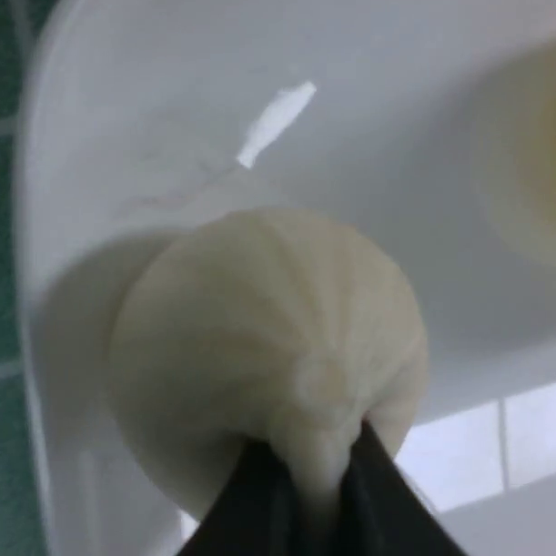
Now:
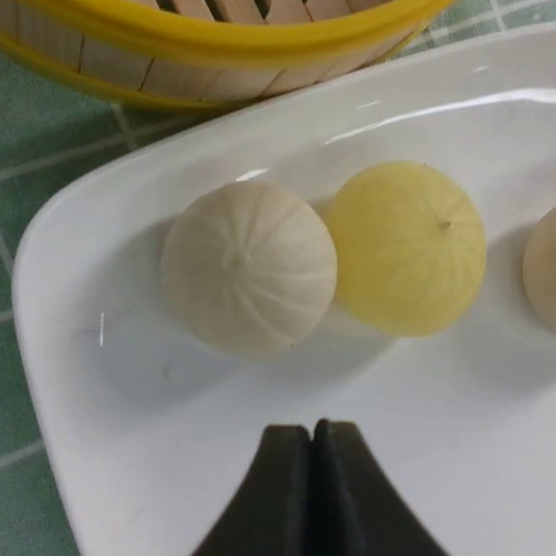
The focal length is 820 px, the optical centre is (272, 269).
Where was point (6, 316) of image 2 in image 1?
[0, 138]
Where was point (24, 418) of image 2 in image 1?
[3, 317]
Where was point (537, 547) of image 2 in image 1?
out of view
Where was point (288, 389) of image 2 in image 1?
[447, 355]
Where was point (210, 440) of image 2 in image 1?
hidden
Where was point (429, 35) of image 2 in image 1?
out of view
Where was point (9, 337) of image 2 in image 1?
out of view
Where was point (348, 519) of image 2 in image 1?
on the gripper
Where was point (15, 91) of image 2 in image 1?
out of view
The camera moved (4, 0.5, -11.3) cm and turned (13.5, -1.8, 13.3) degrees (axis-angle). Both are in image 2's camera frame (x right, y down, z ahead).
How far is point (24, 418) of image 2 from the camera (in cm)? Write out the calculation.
Match in image 1: (3, 317)
Lens distortion: small
Without the rotation = (3, 317) rotated by (-13.5, 1.8, -13.3) degrees = (60, 576)
Disparity in y = 576 − 418 = 158 px
Pixels from centre = 576 − 269 = 307 px
Depth = (focal length × move down − pixels from centre × move ahead) / disparity = (820 × 0.5 − 307 × (-11.3)) / 158 = (410 − (-3469.1)) / 158 = 3879.1 / 158 = 24.6 cm
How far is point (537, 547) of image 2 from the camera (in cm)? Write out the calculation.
Match in image 1: out of view, so can't triangulate
Estimated depth ≈ 28.5 cm
